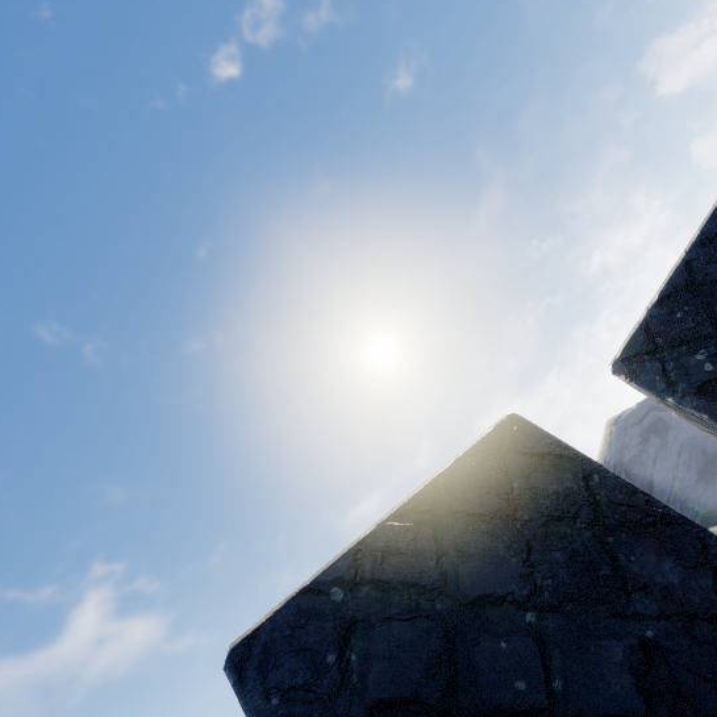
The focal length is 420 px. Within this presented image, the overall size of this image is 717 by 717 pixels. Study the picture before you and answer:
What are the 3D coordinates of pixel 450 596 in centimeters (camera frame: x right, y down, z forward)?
(27, 70, 119)

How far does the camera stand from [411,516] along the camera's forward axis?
4.59ft

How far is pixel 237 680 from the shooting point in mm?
1109

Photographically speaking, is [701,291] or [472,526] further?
[701,291]

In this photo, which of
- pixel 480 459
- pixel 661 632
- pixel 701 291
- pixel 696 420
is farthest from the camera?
pixel 696 420

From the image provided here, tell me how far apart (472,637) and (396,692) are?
9.7 inches

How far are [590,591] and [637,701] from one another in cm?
26

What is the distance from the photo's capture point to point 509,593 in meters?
1.17

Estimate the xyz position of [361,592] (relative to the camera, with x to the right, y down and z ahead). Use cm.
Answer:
(1, 71, 123)

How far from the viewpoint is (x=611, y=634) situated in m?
1.06

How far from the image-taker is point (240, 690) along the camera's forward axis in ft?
3.59

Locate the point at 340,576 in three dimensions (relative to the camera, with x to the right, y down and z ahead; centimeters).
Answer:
(-5, 68, 127)

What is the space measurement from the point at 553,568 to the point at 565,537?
0.38ft

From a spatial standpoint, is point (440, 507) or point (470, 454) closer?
point (440, 507)

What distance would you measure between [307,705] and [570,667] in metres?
0.68

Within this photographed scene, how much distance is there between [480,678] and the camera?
1.02 m

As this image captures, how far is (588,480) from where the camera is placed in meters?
1.42

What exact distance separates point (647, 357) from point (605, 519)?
1377 mm

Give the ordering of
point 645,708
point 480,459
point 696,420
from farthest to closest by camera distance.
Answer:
point 696,420 → point 480,459 → point 645,708

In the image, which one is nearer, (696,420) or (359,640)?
(359,640)

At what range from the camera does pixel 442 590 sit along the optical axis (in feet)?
3.94

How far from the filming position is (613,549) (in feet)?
4.03

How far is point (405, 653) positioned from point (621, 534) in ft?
2.49
